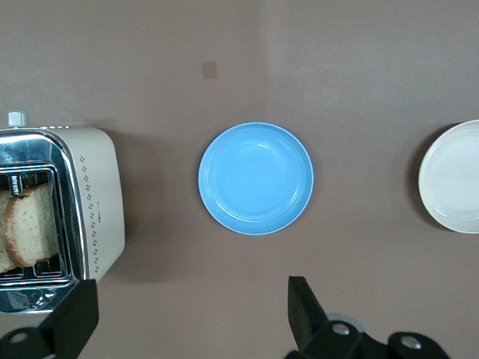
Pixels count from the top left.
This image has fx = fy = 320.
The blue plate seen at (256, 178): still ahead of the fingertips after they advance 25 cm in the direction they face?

yes

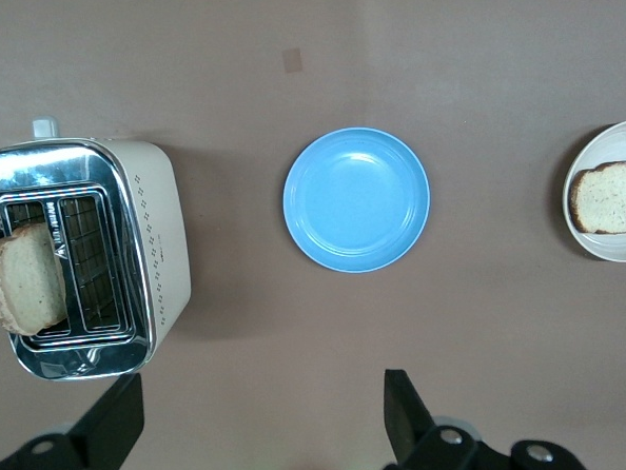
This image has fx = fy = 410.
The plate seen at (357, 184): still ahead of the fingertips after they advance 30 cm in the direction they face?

yes

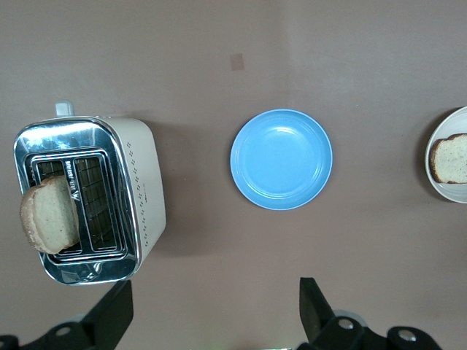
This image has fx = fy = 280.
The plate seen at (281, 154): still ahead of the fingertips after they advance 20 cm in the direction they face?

yes

